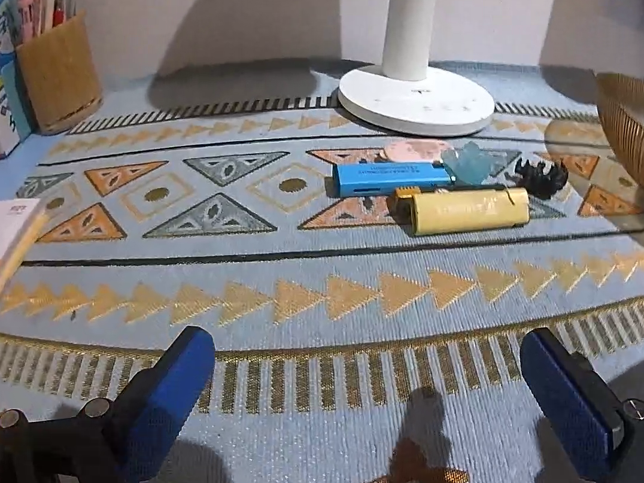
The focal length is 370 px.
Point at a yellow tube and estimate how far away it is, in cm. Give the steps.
Position in the image: (436, 211)
Edge pixels: (469, 190), (471, 230)
Size in pixels = sqrt((471 - 469)^2 + (230 - 190)^2) = 40 px
True size: about 2.4 cm
Depth = focal length * true size / size in pixels = 370 * 2.4 / 40 = 22.2 cm
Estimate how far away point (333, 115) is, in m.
0.329
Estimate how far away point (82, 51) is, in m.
0.293
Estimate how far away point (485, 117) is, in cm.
31.5
